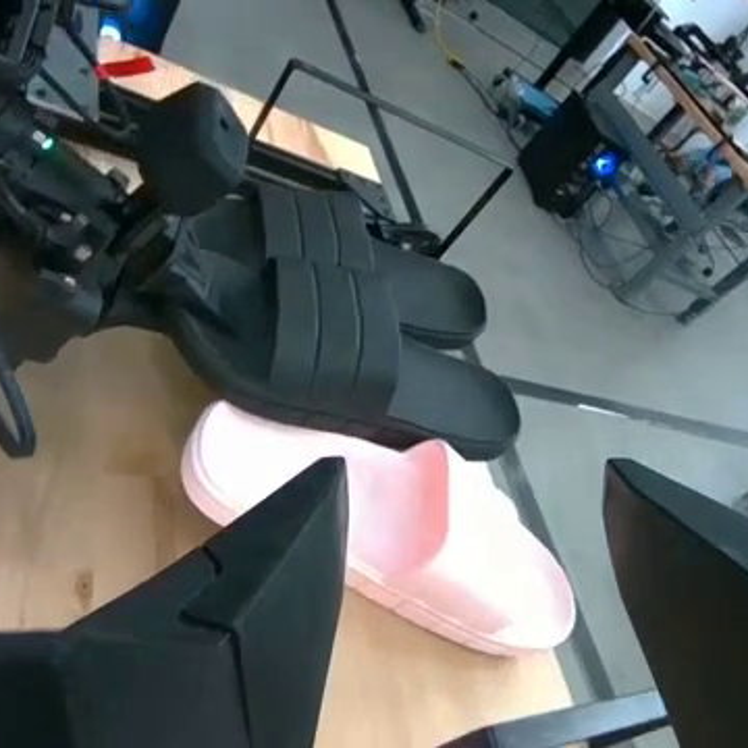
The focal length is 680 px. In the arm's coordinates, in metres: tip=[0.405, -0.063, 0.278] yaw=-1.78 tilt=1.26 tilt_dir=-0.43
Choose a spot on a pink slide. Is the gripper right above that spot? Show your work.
Pink slide: at (453, 564)
Where the gripper would land: below the picture
Gap right in the picture ≈ 0.133 m
Gap up in the picture ≈ 0.131 m
Picture right, in the arm's axes = (cos(yaw), sin(yaw)) = (cos(-1.78), sin(-1.78)) = (-0.208, -0.978)
Picture up, in the arm's axes = (-sin(yaw), cos(yaw)) = (0.978, -0.208)
Move = gap right * picture right + gap up * picture up = 0.133 * (-0.208, -0.978) + 0.131 * (0.978, -0.208) = (0.100, -0.157) m
Goal = tip + move = (0.405, -0.063) + (0.100, -0.157) = (0.505, -0.220) m
Distance to move = sqrt(0.100^2 + (-0.157)^2) = 0.186 m
Lined up (within 0.02 m)? 0.186 >= 0.02, so no
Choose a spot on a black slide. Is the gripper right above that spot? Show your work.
Black slide: at (287, 335)
Where the gripper would land: below the picture
Gap right in the picture ≈ 0.013 m
Gap up in the picture ≈ 0.238 m
Picture right, in the arm's axes = (cos(yaw), sin(yaw)) = (cos(-1.78), sin(-1.78)) = (-0.208, -0.978)
Picture up, in the arm's axes = (-sin(yaw), cos(yaw)) = (0.978, -0.208)
Move = gap right * picture right + gap up * picture up = 0.013 * (-0.208, -0.978) + 0.238 * (0.978, -0.208) = (0.230, -0.062) m
Goal = tip + move = (0.405, -0.063) + (0.230, -0.062) = (0.635, -0.125) m
Distance to move = sqrt(0.230^2 + (-0.062)^2) = 0.238 m
Lined up (within 0.02 m)? 0.238 >= 0.02, so no
